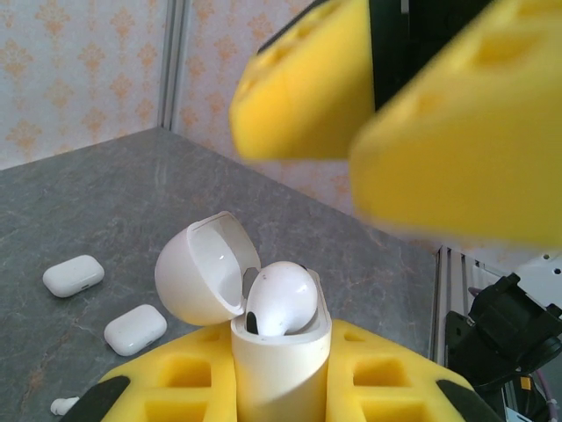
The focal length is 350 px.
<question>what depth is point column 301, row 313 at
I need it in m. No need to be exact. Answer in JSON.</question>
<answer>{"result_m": 0.07}</answer>
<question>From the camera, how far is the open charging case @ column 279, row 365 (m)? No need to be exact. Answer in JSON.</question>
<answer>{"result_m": 0.06}</answer>
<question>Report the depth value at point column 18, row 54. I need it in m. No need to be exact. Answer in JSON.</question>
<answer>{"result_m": 0.53}</answer>
